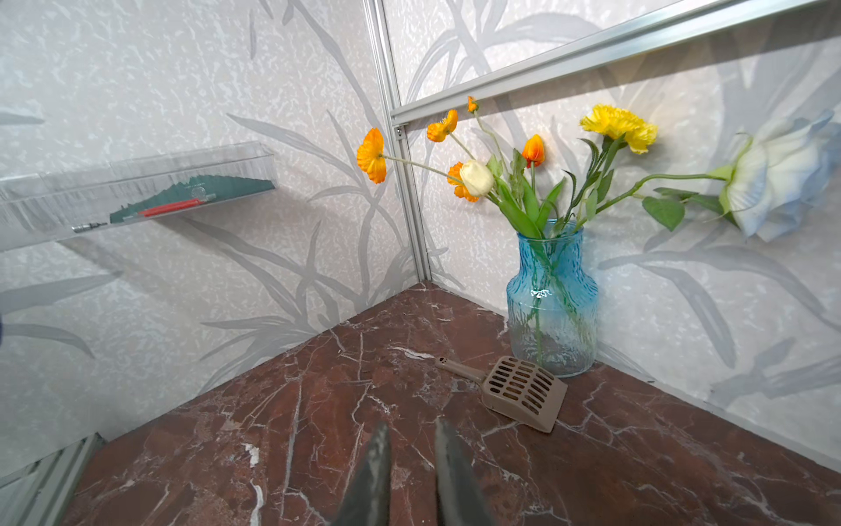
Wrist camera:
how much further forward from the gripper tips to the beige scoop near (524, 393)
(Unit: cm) 21.9 cm
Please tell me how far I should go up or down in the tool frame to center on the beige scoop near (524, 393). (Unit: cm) Down by 23.0 cm
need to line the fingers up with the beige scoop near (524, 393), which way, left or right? Right
